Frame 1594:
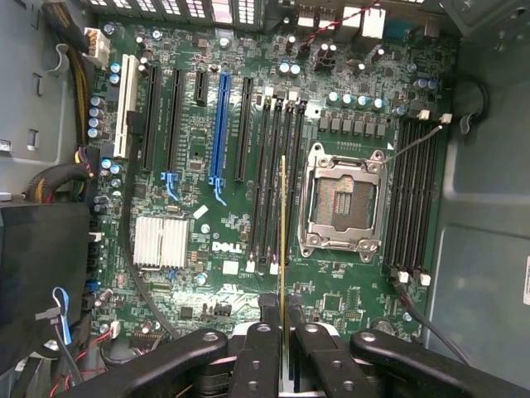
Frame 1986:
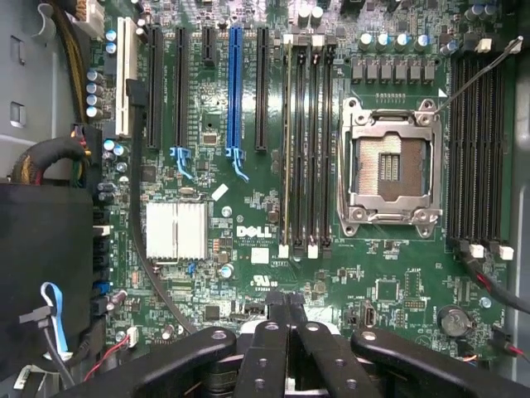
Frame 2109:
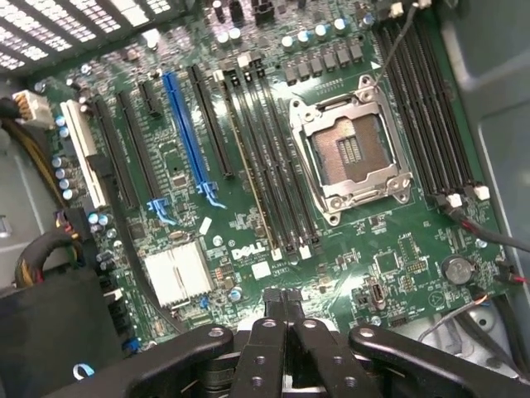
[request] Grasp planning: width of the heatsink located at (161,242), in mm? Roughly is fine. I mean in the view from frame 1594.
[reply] About 45 mm.
